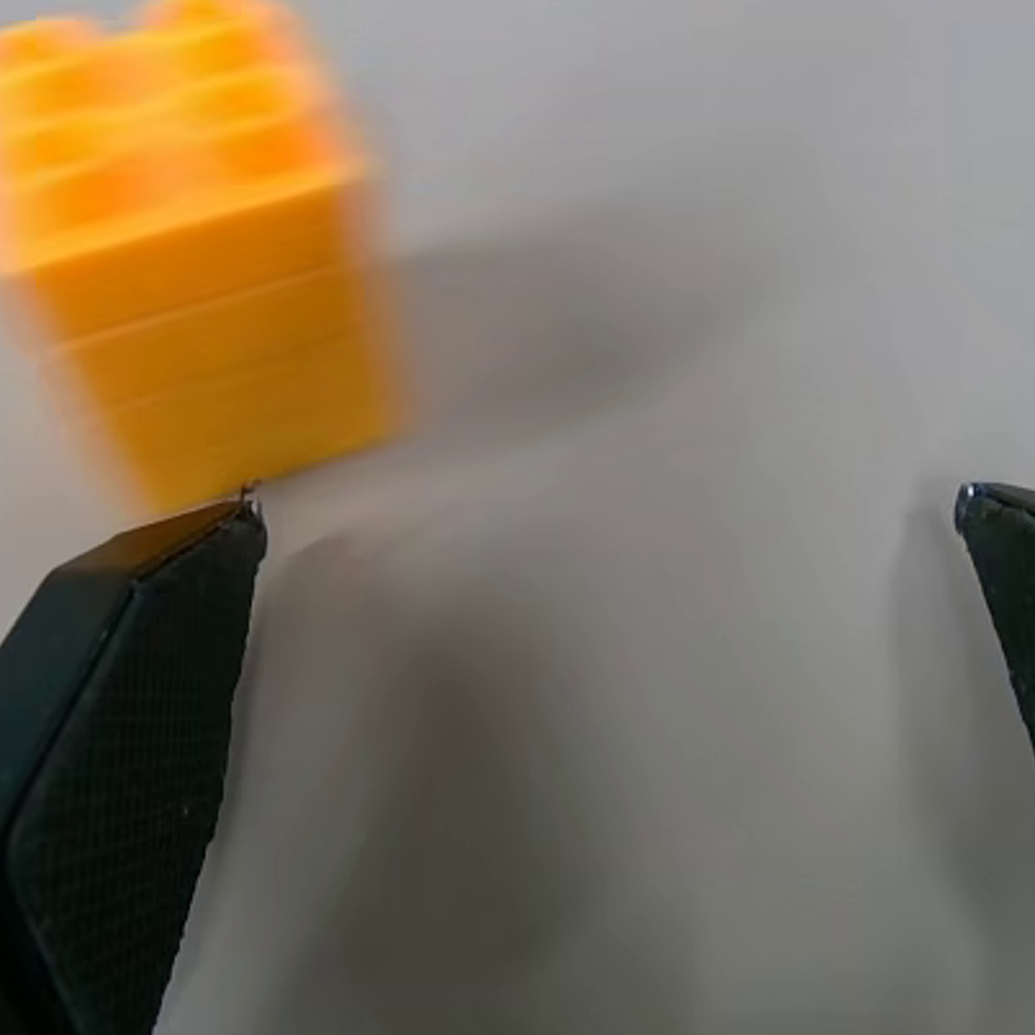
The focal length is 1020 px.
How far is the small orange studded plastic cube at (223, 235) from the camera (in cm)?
8.5
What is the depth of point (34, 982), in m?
0.06
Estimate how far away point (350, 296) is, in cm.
9.7
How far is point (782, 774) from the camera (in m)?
0.10
